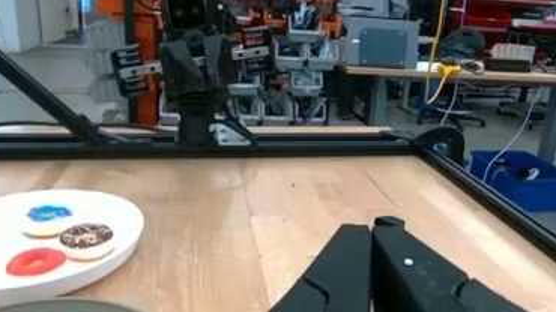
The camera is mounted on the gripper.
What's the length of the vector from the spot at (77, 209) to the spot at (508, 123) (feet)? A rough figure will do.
14 feet
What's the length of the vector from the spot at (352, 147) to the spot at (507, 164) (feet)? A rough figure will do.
7 feet
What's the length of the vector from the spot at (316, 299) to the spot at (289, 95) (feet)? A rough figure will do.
7 feet
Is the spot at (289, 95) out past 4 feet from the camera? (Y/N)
Y
